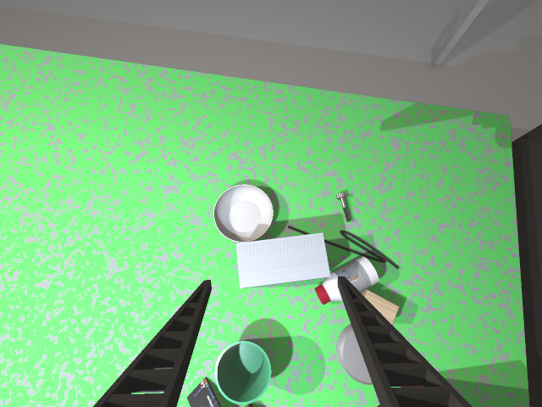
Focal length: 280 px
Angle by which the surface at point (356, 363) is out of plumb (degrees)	90
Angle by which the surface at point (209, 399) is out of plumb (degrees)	53
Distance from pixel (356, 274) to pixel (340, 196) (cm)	15
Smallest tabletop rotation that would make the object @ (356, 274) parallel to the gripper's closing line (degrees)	25
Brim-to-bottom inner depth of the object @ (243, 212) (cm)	3
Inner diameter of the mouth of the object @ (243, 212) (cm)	11
